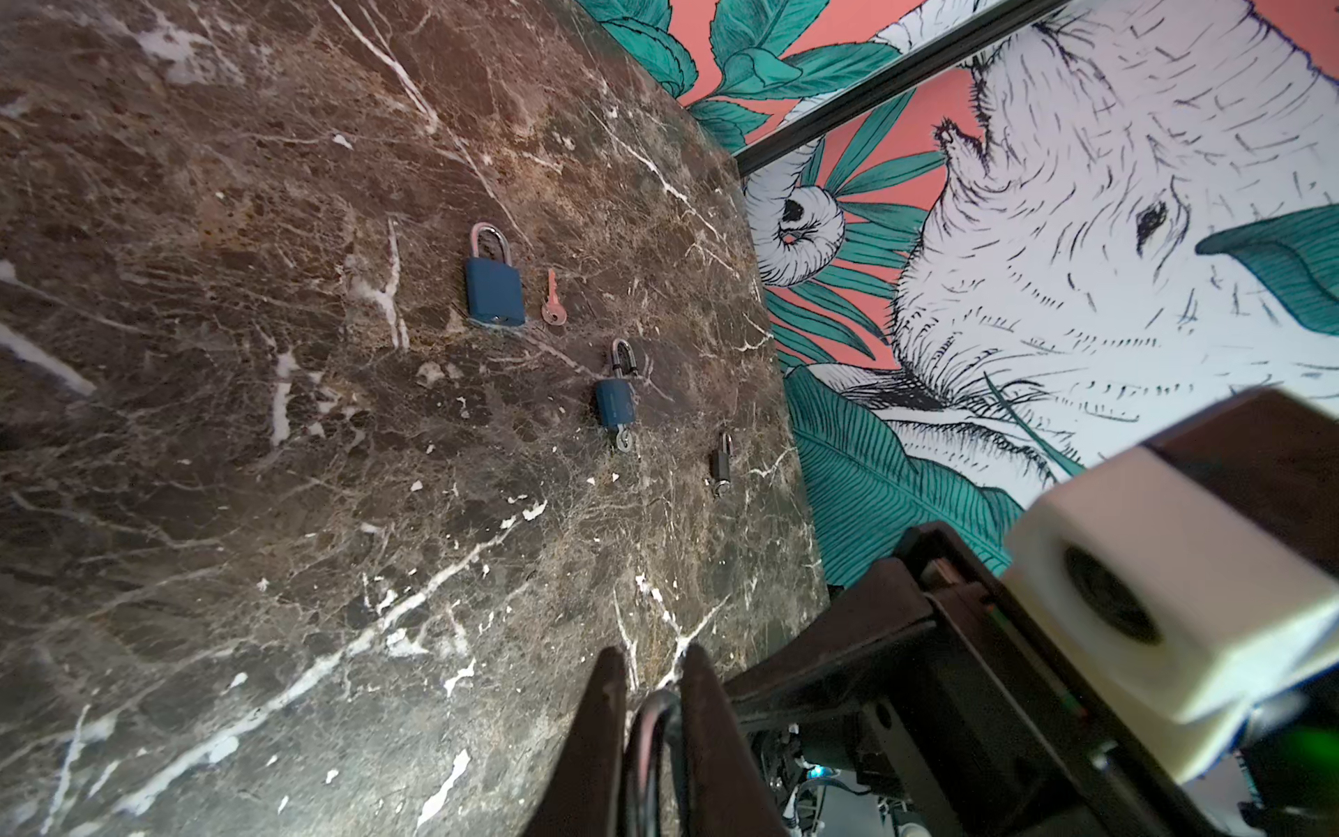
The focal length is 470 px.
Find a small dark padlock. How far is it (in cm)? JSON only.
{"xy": [616, 408], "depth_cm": 37.4}
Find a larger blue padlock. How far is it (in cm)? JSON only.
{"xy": [490, 277], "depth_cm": 29.8}
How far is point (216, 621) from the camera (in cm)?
17.4
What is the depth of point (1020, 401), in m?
0.660
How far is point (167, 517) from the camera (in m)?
0.169
